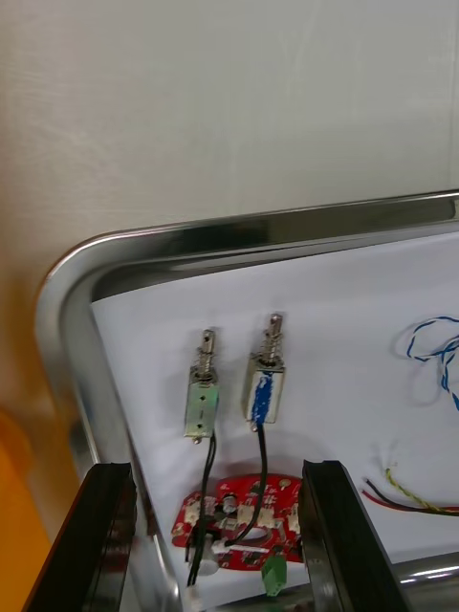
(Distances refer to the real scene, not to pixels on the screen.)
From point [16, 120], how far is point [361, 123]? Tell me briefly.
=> About 5.5 inches apart.
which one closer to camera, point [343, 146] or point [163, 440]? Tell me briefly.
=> Point [343, 146] is nearer the lens.
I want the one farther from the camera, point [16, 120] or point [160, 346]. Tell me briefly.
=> Point [160, 346].
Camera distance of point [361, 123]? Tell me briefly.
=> I'd estimate 6.2 inches.
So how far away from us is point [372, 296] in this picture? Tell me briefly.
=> It's roughly 7.0 inches from the lens.
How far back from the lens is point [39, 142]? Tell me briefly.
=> 5.8 inches, roughly.
